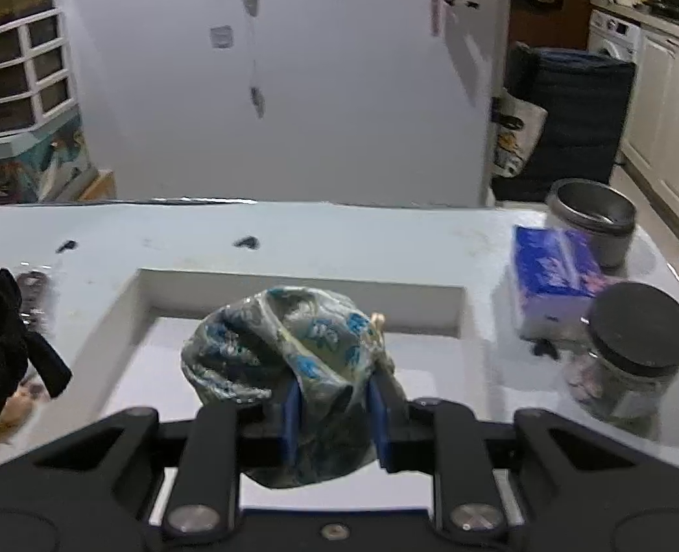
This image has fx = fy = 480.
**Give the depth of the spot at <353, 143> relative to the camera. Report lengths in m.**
roughly 1.230 meters

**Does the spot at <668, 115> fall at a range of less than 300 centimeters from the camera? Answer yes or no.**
yes

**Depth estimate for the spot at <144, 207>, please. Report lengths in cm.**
roughly 66.2 centimeters

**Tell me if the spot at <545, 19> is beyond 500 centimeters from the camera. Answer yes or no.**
no

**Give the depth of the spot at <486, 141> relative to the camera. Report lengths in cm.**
roughly 119.7 centimeters

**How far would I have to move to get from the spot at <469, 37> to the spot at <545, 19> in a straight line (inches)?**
roughly 89.4 inches

